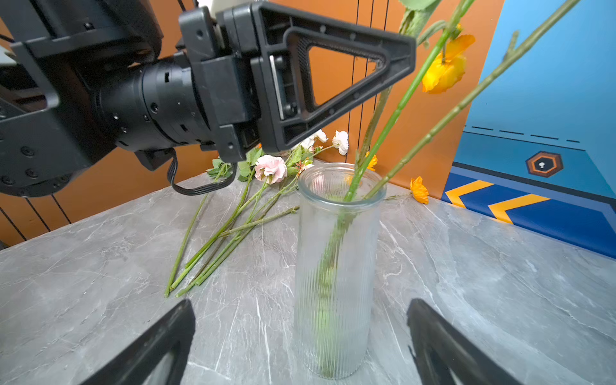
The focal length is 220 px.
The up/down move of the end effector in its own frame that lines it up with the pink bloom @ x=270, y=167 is 11 centimetres down.
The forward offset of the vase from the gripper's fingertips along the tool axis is 6 centimetres.
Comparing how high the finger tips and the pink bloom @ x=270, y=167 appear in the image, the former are lower.
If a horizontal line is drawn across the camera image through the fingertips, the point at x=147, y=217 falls above it.
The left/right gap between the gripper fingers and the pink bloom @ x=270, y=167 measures 7 centimetres left.
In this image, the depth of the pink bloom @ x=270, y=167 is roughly 52 centimetres.
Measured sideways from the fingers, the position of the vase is 3 centimetres right.
